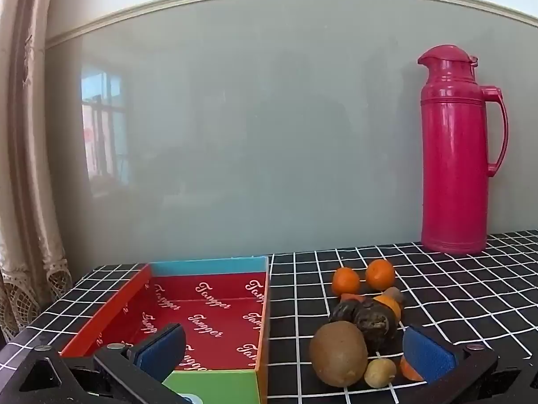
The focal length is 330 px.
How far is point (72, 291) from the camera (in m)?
0.482
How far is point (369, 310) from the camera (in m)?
0.309
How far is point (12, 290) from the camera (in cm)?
48.7
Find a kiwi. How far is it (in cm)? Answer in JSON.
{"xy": [339, 350], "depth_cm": 25.7}
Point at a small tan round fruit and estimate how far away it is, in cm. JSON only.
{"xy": [380, 371], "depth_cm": 25.3}
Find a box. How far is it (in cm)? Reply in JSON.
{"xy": [218, 299], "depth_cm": 44.0}
